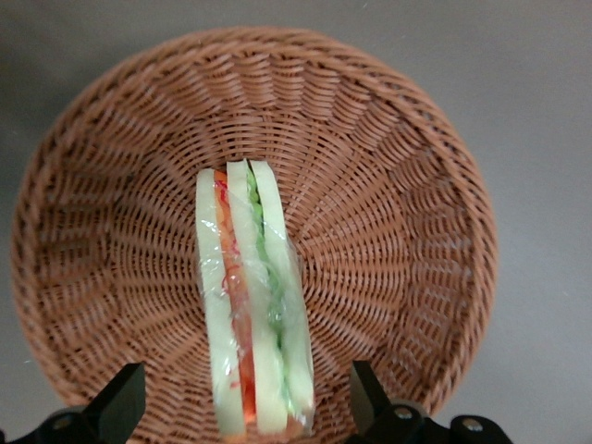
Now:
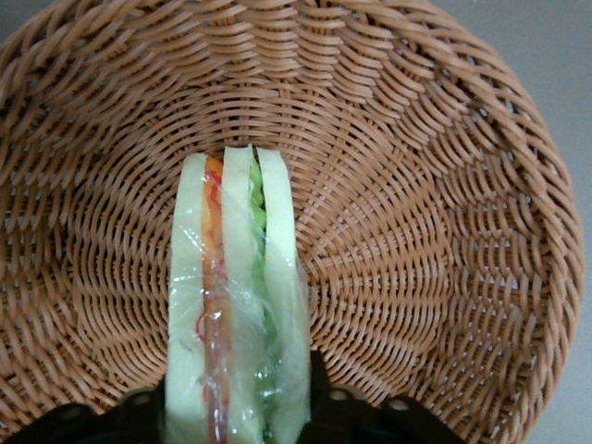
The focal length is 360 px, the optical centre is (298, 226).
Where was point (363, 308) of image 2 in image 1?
[342, 276]
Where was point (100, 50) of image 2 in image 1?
[134, 102]
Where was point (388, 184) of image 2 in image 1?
[351, 179]
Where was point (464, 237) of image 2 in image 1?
[415, 214]
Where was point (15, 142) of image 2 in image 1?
[75, 172]
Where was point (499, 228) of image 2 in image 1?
[435, 204]
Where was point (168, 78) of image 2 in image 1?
[180, 115]
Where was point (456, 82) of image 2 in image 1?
[386, 102]
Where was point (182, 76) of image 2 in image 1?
[190, 113]
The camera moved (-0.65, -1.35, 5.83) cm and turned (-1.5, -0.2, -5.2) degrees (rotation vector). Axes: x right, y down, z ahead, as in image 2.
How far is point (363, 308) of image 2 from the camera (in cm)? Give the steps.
Same point in image 1: (342, 276)
Lens distortion: small
With the camera's turn undone = (342, 276) rotated by (1.5, 0.2, 5.2) degrees = (339, 270)
Shift in y = 270 − 308 = -38 px
Pixels from centre = 270 − 226 = 44 px
Depth = (focal length × move down − pixels from centre × move ahead) / shift = (360 × (-1.35) − 44 × 5.83) / (-38) = (-486 − 256.52) / (-38) = -742.52 / (-38) = 19.5 cm
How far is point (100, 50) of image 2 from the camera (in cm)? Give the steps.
Same point in image 1: (134, 102)
Lens distortion: small
With the camera's turn undone = (134, 102) rotated by (1.5, 0.2, 5.2) degrees = (146, 77)
Shift in x = 146 − 100 = 46 px
Pixels from centre = 146 − 298 = -152 px
Depth = (focal length × move right − pixels from centre × move ahead) / shift = (360 × (-0.65) − (-152) × 5.83) / 46 = (-234 − (-886.16)) / 46 = 652.16 / 46 = 14.2 cm
